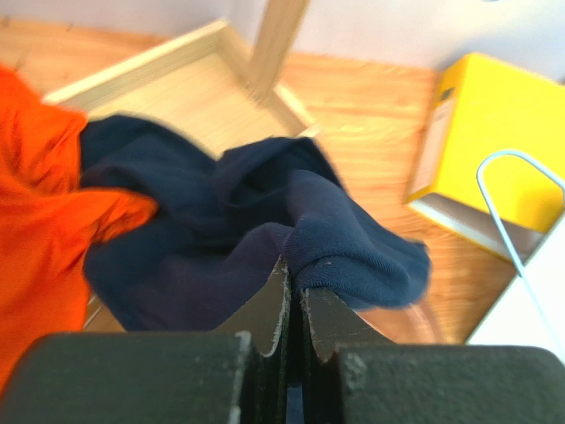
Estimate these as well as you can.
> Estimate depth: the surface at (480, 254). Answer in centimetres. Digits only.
63.2
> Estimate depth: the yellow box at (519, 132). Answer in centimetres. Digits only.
61.1
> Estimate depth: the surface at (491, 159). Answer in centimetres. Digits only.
58.1
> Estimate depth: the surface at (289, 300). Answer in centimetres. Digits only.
10.3
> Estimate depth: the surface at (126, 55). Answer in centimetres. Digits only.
59.1
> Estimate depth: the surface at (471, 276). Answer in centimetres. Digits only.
61.2
